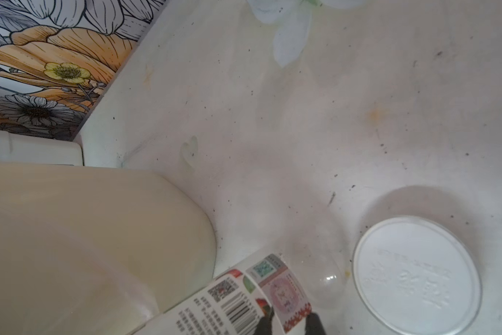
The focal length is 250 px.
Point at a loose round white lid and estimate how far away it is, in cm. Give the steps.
Position in the image: (417, 279)
Endpoints: (366, 309), (466, 248)
Size in the image = √((466 - 366)² + (309 - 248)²) = 117 px
Actual size ≈ 6.9 cm
Depth = focal length · actual size / size in the image = 250 · 6.9 / 117 = 14.7 cm
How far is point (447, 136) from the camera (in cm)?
13.9
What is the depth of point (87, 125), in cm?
50.5
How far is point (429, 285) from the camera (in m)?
0.140
